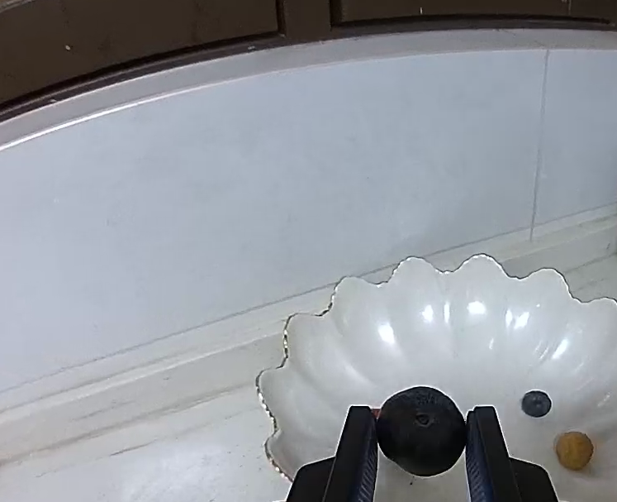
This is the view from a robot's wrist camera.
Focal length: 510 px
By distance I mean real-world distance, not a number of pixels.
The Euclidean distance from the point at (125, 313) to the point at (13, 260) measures ten centimetres.
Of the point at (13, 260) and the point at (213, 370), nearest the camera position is the point at (13, 260).
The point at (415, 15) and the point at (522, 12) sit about twelve centimetres from each other.
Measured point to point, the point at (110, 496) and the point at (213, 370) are fourteen centimetres apart.
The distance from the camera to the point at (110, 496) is thirty-four centimetres.
